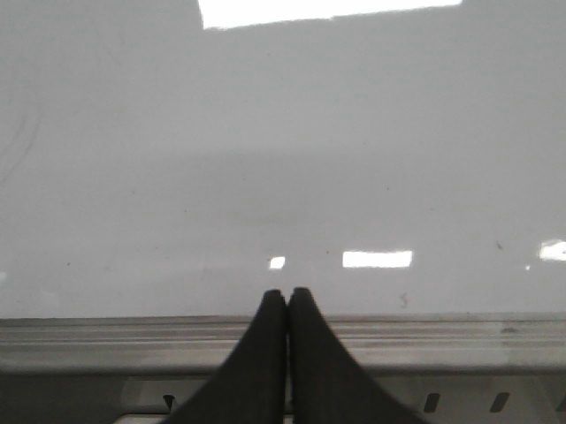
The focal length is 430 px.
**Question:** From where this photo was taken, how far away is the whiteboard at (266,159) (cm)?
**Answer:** 16.9 cm

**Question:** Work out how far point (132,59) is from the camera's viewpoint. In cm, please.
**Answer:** 17.2 cm

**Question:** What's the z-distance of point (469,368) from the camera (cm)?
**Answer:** 15.7 cm

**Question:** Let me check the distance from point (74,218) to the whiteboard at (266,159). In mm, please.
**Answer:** 78 mm

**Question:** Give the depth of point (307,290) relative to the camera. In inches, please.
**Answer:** 4.4 in

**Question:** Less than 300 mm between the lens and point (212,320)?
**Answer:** yes

